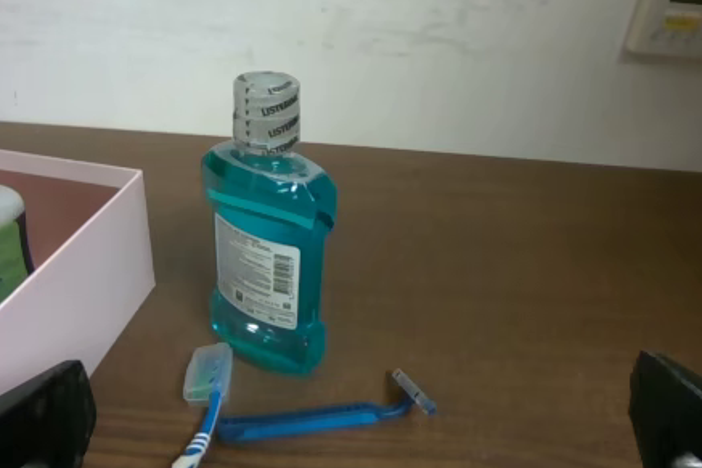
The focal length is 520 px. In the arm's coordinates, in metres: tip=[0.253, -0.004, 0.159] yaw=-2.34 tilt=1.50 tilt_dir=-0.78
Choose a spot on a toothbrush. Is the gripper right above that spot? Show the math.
Toothbrush: pixel (209, 370)
Going straight down, the gripper lands: below the picture
Offset right in the picture: about -0.063 m
Offset up in the picture: about 0.149 m
Picture right, in the arm's axes = (cos(yaw), sin(yaw)) = (cos(-2.34), sin(-2.34)) = (-0.696, -0.718)
Picture up, in the arm's axes = (-sin(yaw), cos(yaw)) = (0.718, -0.696)
Move = offset right * picture right + offset up * picture up = -0.063 * (-0.696, -0.718) + 0.149 * (0.718, -0.696) = (0.151, -0.058) m
New position = tip + move = (0.253, -0.004) + (0.151, -0.058) = (0.404, -0.062) m
Length of the move = sqrt(0.151^2 + (-0.058)^2) = 0.162 m
Lined up (within 0.02 m)? 0.162 >= 0.02, so no
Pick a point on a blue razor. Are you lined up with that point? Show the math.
Blue razor: pixel (238, 430)
Going straight down, the gripper lands: below the picture
Offset right in the picture: about -0.040 m
Offset up in the picture: about 0.112 m
Picture right, in the arm's axes = (cos(yaw), sin(yaw)) = (cos(-2.34), sin(-2.34)) = (-0.696, -0.718)
Picture up, in the arm's axes = (-sin(yaw), cos(yaw)) = (0.718, -0.696)
Move = offset right * picture right + offset up * picture up = -0.040 * (-0.696, -0.718) + 0.112 * (0.718, -0.696) = (0.108, -0.049) m
New position = tip + move = (0.253, -0.004) + (0.108, -0.049) = (0.361, -0.053) m
Length of the move = sqrt(0.108^2 + (-0.049)^2) = 0.119 m
Lined up (within 0.02 m)? 0.119 >= 0.02, so no
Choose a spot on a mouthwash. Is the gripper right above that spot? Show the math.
Mouthwash: pixel (270, 190)
Going straight down, the gripper lands: below the picture
Offset right in the picture: about -0.031 m
Offset up in the picture: about 0.158 m
Picture right, in the arm's axes = (cos(yaw), sin(yaw)) = (cos(-2.34), sin(-2.34)) = (-0.696, -0.718)
Picture up, in the arm's axes = (-sin(yaw), cos(yaw)) = (0.718, -0.696)
Move = offset right * picture right + offset up * picture up = -0.031 * (-0.696, -0.718) + 0.158 * (0.718, -0.696) = (0.135, -0.088) m
New position = tip + move = (0.253, -0.004) + (0.135, -0.088) = (0.388, -0.092) m
Length of the move = sqrt(0.135^2 + (-0.088)^2) = 0.161 m
Lined up (within 0.02 m)? 0.161 >= 0.02, so no
